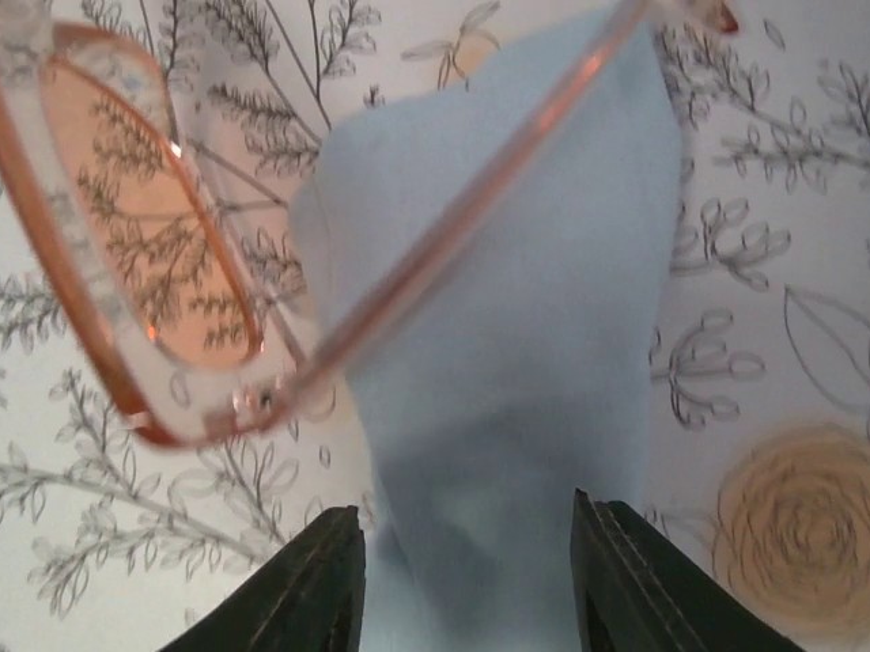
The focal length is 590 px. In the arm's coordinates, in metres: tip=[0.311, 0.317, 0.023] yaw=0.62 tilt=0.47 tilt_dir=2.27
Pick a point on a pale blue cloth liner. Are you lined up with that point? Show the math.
Pale blue cloth liner: pixel (502, 393)
Where the gripper would land: (483, 515)
Offset right in the picture ~ 0.004 m
Offset up in the picture ~ 0.023 m
Picture right, in the arm's axes = (cos(yaw), sin(yaw)) = (cos(0.62), sin(0.62)) = (0.814, 0.581)
Picture up, in the arm's axes = (-sin(yaw), cos(yaw)) = (-0.581, 0.814)
Move = offset right * picture right + offset up * picture up = 0.004 * (0.814, 0.581) + 0.023 * (-0.581, 0.814) = (-0.010, 0.021) m
Goal = tip + move = (0.311, 0.317) + (-0.010, 0.021) = (0.301, 0.338) m
Length of the move = sqrt((-0.010)**2 + 0.021**2) = 0.023 m
Lined up (within 0.02 m)? 0.023 >= 0.02, so no
